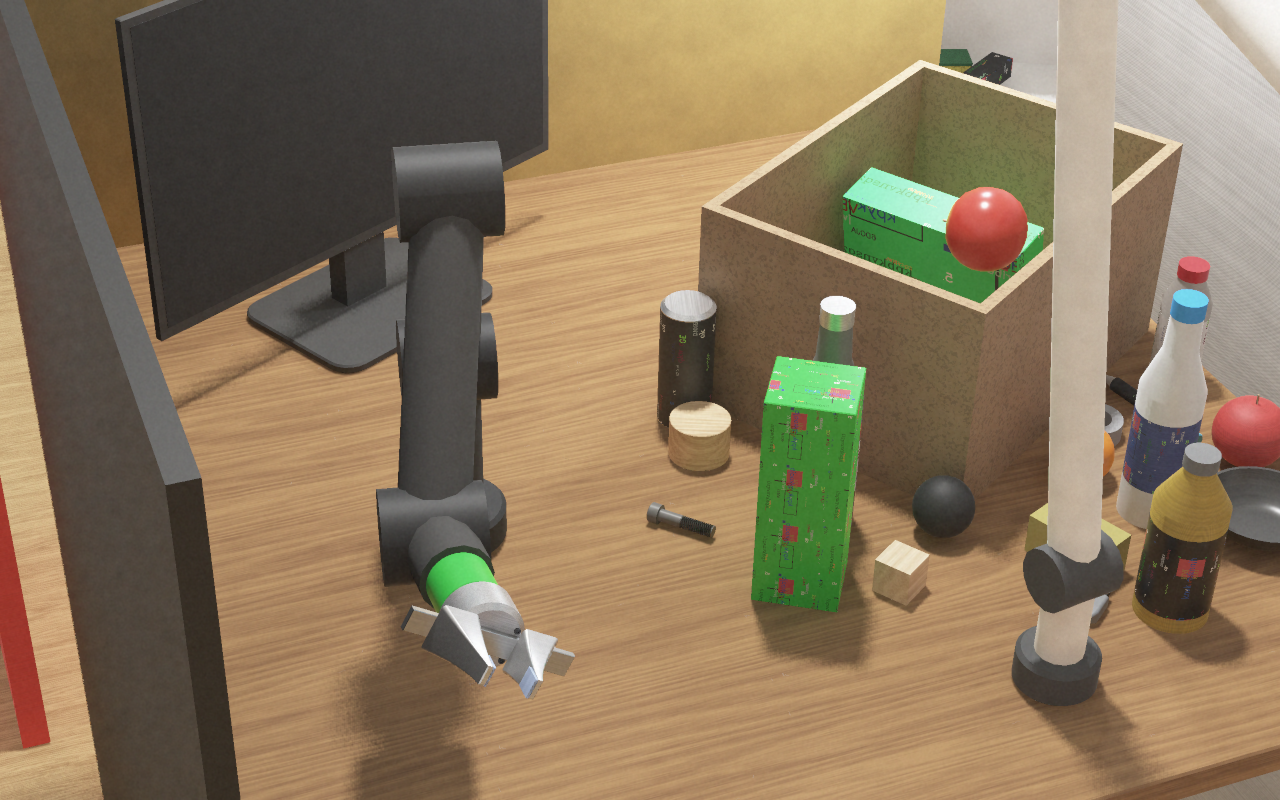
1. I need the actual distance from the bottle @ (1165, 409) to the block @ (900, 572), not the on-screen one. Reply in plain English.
0.9 ft or so.
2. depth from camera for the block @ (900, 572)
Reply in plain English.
Approximately 6.0 ft.
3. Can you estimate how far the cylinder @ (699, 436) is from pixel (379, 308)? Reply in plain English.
The distance is about 1.4 ft.
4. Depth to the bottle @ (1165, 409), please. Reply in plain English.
Approximately 6.1 ft.
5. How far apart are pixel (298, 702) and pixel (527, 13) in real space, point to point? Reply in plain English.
My estimate is 2.7 ft.
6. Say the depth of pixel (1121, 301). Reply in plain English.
It's roughly 6.9 ft from the lens.
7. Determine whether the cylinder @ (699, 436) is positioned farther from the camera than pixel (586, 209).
No
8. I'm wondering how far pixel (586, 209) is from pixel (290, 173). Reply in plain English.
~1.5 ft
